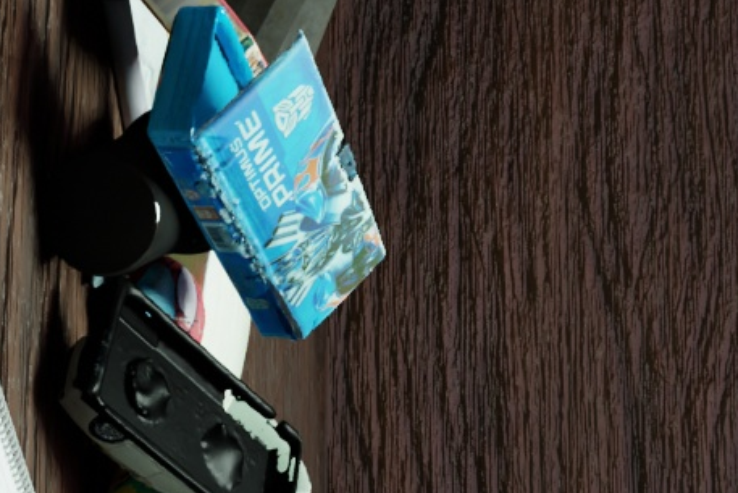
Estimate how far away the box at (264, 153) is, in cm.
88.9
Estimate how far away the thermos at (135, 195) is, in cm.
93.5
